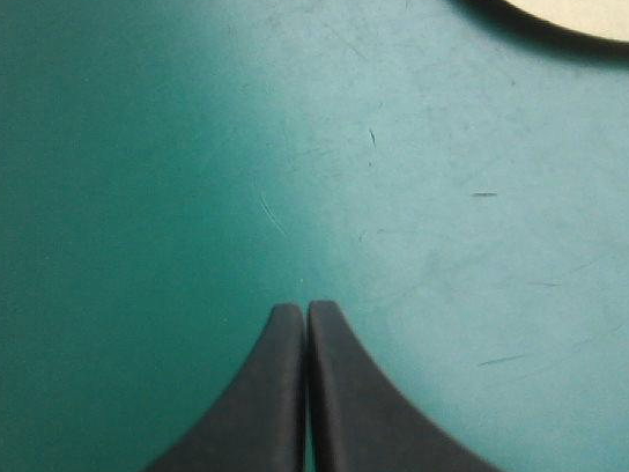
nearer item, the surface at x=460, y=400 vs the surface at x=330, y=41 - the surface at x=460, y=400
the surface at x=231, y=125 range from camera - 25.0 centimetres
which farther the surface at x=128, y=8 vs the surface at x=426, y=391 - the surface at x=128, y=8
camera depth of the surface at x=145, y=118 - 25.7 centimetres
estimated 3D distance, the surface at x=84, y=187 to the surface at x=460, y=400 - 17.8 centimetres
